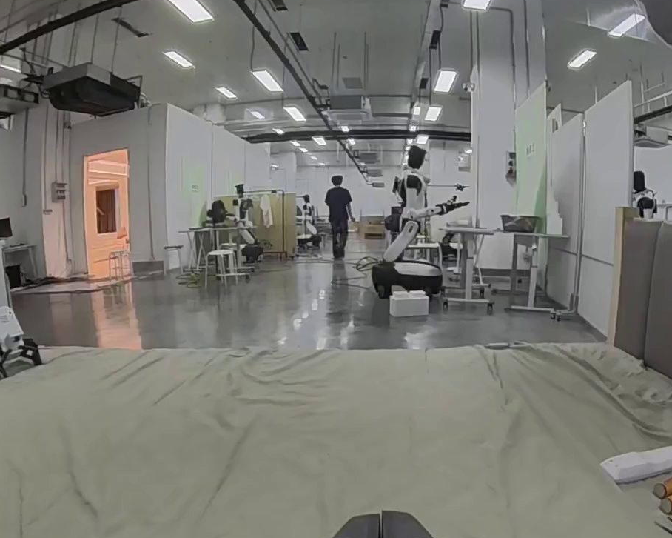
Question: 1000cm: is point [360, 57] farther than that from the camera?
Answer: No.

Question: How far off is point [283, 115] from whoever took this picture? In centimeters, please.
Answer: 769.1cm or so.

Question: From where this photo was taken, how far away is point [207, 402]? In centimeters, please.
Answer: I'd say 74.7cm.

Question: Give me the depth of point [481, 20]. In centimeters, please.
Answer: Its depth is about 544.1cm.

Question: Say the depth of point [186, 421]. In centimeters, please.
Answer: Estimated at 67.0cm.

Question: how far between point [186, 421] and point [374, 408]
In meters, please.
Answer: Best guess: 0.331m.

